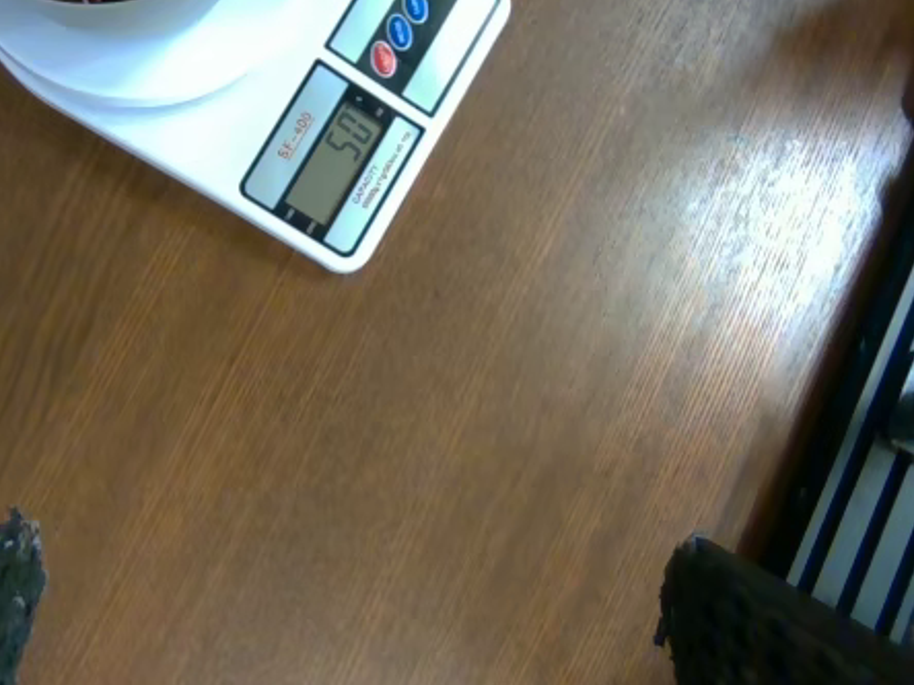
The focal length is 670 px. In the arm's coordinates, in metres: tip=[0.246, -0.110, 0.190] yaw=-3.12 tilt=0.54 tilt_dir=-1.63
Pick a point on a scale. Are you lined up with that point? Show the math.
Scale: pixel (283, 97)
Where the gripper would land: (337, 446)
Error right in the image ~ -0.025 m
Error up in the image ~ 0.148 m
Image right, in the arm's axes = (cos(yaw), sin(yaw)) = (cos(-3.12), sin(-3.12)) = (-1.000, -0.022)
Image up, in the arm's axes = (-sin(yaw), cos(yaw)) = (0.022, -1.000)
Move = error right * image right + error up * image up = -0.025 * (-1.000, -0.022) + 0.148 * (0.022, -1.000) = (0.028, -0.147) m
Target = tip + move = (0.246, -0.110) + (0.028, -0.147) = (0.274, -0.257) m
Distance to move = sqrt(0.028**2 + (-0.147)**2) = 0.150 m
Lined up (within 0.02 m)? 0.150 >= 0.02, so no
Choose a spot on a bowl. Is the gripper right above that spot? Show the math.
Bowl: pixel (171, 9)
Where the gripper would land: (337, 446)
Error right in the image ~ -0.062 m
Error up in the image ~ 0.158 m
Image right, in the arm's axes = (cos(yaw), sin(yaw)) = (cos(-3.12), sin(-3.12)) = (-1.000, -0.022)
Image up, in the arm's axes = (-sin(yaw), cos(yaw)) = (0.022, -1.000)
Move = error right * image right + error up * image up = -0.062 * (-1.000, -0.022) + 0.158 * (0.022, -1.000) = (0.065, -0.157) m
Target = tip + move = (0.246, -0.110) + (0.065, -0.157) = (0.311, -0.267) m
Distance to move = sqrt(0.065**2 + (-0.157)**2) = 0.170 m
Lined up (within 0.02 m)? 0.170 >= 0.02, so no
